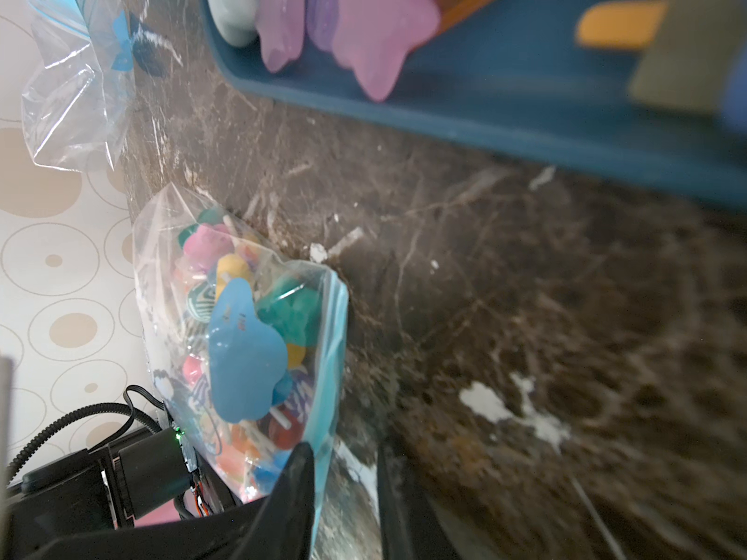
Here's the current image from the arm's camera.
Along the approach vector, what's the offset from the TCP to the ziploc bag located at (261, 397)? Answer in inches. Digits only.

0.8

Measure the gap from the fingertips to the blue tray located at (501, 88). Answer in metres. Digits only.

0.094

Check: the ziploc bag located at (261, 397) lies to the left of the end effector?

yes

